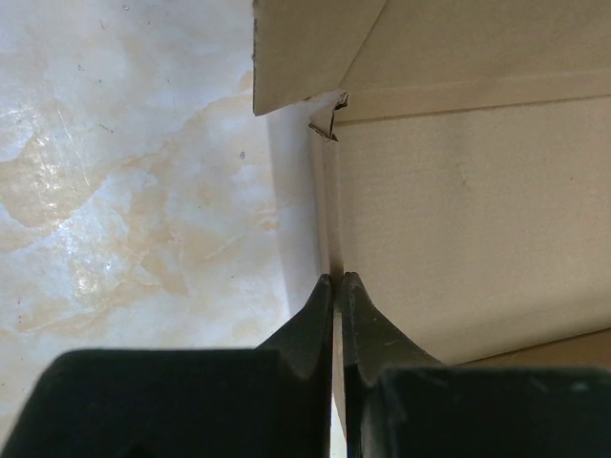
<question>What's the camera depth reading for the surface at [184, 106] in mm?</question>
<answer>I'd estimate 145 millimetres.</answer>
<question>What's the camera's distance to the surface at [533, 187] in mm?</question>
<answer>Roughly 178 millimetres.</answer>
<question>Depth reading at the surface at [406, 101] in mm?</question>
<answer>It's 151 millimetres away.</answer>
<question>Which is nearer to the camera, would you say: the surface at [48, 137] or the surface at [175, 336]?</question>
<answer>Should be the surface at [48, 137].</answer>
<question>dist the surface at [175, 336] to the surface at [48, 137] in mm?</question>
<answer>The distance is about 87 millimetres.</answer>
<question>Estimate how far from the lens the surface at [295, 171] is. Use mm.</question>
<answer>Estimated at 159 millimetres.</answer>
